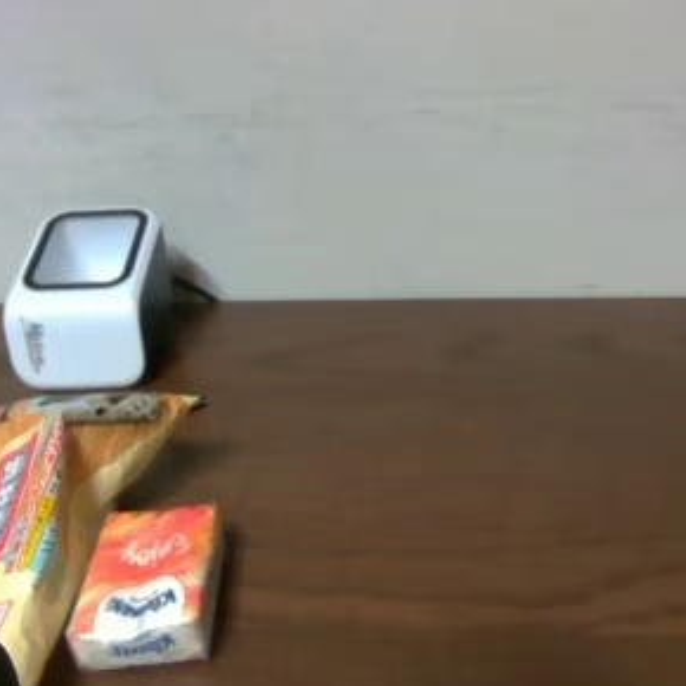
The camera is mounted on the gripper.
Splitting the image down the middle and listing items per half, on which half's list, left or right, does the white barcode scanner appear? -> left
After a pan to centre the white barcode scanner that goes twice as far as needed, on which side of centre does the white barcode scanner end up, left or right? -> right
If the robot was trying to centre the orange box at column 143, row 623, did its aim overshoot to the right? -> yes
